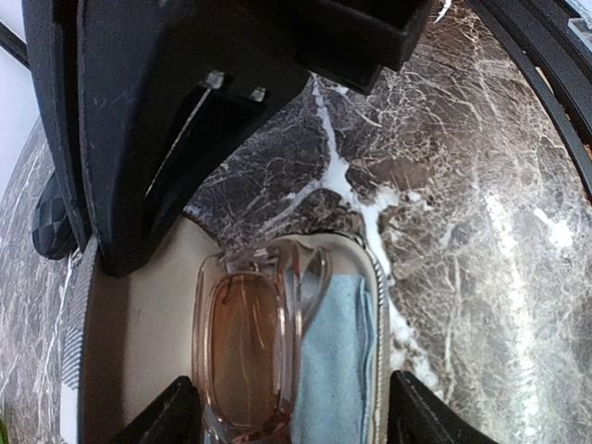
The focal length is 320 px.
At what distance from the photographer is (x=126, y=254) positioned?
77 millimetres

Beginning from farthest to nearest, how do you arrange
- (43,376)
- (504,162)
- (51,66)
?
(43,376)
(504,162)
(51,66)

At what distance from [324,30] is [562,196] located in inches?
4.58

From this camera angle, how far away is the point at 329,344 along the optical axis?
0.099 metres

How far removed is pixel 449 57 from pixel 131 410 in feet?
0.698

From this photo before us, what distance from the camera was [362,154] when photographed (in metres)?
0.145

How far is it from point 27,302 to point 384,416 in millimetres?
322

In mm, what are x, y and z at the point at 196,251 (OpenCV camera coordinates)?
(-35, 10, 116)

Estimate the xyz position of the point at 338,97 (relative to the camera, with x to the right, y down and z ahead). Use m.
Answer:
(0.027, -0.070, 0.166)

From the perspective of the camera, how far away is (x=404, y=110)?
5.70 inches

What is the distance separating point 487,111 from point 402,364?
0.120 metres

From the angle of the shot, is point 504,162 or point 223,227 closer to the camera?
point 504,162

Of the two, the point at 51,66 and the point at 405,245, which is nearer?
the point at 51,66

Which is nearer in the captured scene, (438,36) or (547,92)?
(547,92)

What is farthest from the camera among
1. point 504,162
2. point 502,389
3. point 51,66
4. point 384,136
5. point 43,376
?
point 43,376

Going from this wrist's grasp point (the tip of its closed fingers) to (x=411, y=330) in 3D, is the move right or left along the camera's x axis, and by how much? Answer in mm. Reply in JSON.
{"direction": "right", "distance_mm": 43}

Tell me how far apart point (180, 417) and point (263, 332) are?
41mm

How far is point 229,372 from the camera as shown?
0.097 m

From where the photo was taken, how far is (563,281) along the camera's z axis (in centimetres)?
8.7

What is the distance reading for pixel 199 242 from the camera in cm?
11.9

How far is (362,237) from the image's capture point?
0.129m

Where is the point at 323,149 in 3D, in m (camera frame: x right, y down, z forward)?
(0.017, -0.037, 0.155)

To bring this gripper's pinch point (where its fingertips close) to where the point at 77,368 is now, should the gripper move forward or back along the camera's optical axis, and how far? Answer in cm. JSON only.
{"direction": "back", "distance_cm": 3.1}

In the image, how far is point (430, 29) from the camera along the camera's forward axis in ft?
0.524

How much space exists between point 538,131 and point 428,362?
0.113m

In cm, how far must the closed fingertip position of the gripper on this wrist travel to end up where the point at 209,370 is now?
3.0

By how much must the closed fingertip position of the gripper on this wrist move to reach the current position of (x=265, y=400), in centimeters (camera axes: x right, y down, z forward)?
(-1.0, 0.4, 0.0)
